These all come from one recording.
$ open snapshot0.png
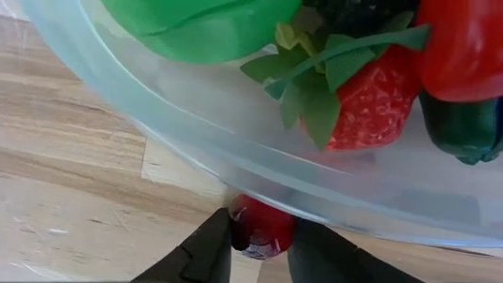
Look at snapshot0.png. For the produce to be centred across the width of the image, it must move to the left.
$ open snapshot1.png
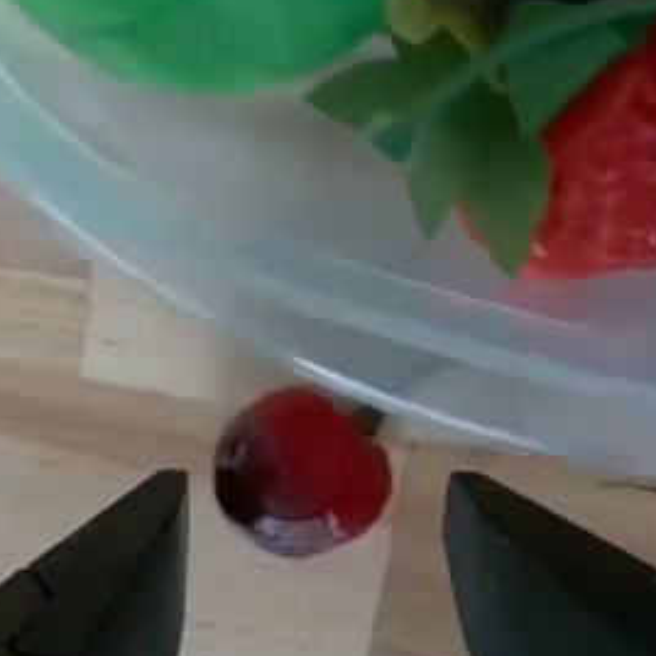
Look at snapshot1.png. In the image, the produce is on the left.
